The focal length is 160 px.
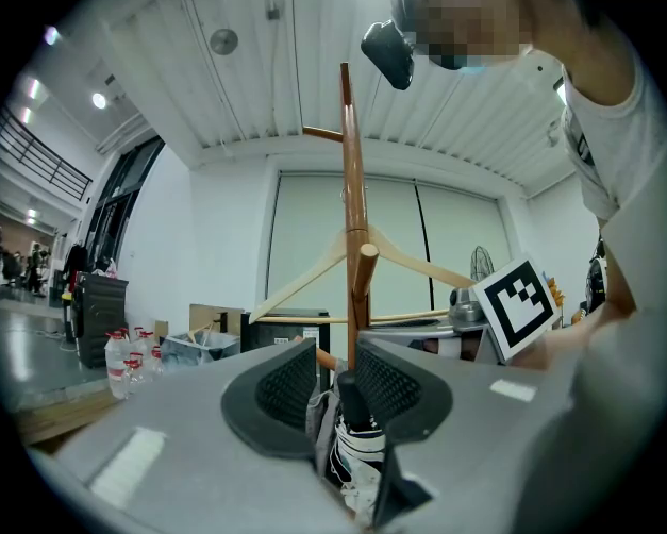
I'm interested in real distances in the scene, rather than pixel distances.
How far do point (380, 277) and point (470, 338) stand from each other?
146.5cm

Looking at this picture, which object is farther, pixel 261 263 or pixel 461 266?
pixel 461 266

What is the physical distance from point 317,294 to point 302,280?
4.067 ft

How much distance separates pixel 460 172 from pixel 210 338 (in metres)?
3.179

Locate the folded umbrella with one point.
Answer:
(355, 436)

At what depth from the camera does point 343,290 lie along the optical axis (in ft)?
4.901

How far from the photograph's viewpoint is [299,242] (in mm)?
1551

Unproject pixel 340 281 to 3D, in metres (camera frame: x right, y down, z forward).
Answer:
(0.070, 0.136, 1.508)

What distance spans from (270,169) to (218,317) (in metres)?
1.513

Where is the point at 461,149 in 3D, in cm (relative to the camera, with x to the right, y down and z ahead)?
(162.9, -150.4, 143.1)

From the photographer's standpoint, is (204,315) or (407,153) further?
(407,153)

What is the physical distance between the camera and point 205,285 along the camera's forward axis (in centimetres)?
124.8

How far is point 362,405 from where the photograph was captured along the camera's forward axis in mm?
146

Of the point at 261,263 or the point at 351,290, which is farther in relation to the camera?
the point at 261,263

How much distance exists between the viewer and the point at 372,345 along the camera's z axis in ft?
0.311

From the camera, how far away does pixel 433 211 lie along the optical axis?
1.707 meters

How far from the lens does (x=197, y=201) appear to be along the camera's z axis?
4.521 ft

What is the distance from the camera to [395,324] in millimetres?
167
